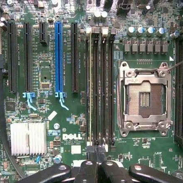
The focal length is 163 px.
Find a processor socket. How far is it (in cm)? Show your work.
Pixel: (144, 99)
Edges: (143, 69), (145, 129)
Span in pixels = sqrt((145 - 143)**2 + (129 - 69)**2) = 60 px
Actual span ~ 8.3 cm
Distance = focal length * actual span / span in pixels = 163 * 8.3 / 60 = 22.5 cm
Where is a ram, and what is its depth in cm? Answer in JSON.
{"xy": [90, 87], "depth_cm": 21.8}
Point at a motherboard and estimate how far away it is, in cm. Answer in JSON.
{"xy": [58, 124], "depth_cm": 22.2}
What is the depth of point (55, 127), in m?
0.221
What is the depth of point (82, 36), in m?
0.218
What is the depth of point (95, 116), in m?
0.221
